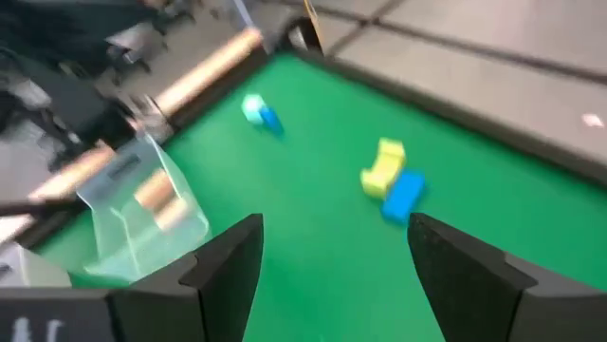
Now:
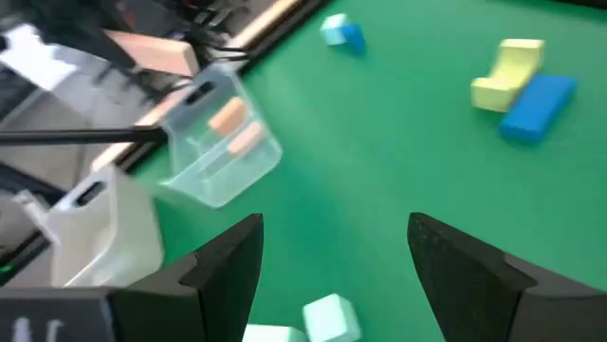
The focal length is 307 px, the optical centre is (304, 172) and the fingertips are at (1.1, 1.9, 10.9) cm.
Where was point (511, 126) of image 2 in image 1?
[389, 211]
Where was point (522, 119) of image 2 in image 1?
[395, 206]
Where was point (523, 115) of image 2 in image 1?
[396, 203]
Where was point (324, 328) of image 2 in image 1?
out of view
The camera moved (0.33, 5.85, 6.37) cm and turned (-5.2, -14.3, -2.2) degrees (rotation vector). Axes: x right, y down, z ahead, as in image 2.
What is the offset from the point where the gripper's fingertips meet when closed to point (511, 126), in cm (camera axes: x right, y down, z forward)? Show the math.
Same point in image 1: (389, 211)
Lens distortion: small
With the camera's turn undone = (389, 211) rotated by (5.2, 14.3, 2.2) degrees = (477, 191)
Parallax in y = 191 - 126 = 65 px
Pixels from centre = 191 - 172 = 19 px
Depth = (focal length * move down - pixels from centre * move ahead) / parallax = (307 * 5.85 - 19 * 6.37) / 65 = (1795.95 - 121.03) / 65 = 1674.92 / 65 = 25.8 cm
Right of the camera ~ 17.6 cm
Down from the camera ~ -3.9 cm
From the fingertips = (right, down, depth) - fingertips = (17.6, -3.9, 25.8) - (1.1, 1.9, 10.9) = (16.5, -5.8, 14.9) cm
Would the fingertips close on that exact spot? no
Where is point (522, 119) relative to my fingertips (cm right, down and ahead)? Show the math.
Same point in image 1: (395, 206)
Lens distortion: small
With the camera's turn undone = (395, 206) rotated by (5.2, 14.3, 2.2) degrees = (485, 186)
Parallax in y = 186 - 119 = 67 px
Pixels from centre = 186 - 172 = 14 px
Depth = (focal length * move down - pixels from centre * move ahead) / parallax = (307 * 5.85 - 14 * 6.37) / 67 = (1795.95 - 89.18) / 67 = 1706.77 / 67 = 25.5 cm
Right of the camera ~ 18.3 cm
Down from the camera ~ -4.5 cm
From the fingertips = (right, down, depth) - fingertips = (18.3, -4.5, 25.5) - (1.1, 1.9, 10.9) = (17.2, -6.4, 14.6) cm
Would the fingertips close on that exact spot? no
